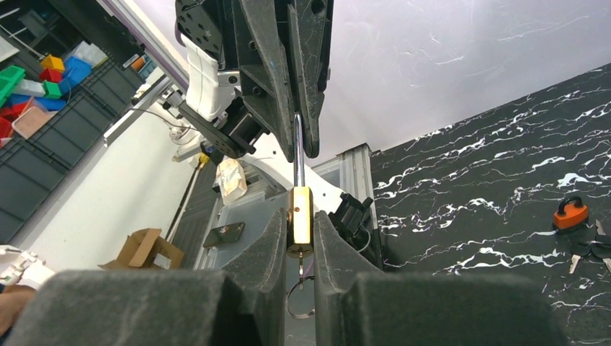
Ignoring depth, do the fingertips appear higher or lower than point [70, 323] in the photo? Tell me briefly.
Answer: The fingertips are higher in the photo.
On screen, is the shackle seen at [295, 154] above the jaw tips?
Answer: Yes.
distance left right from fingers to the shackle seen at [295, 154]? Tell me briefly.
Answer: It comes to 0.3 centimetres left.
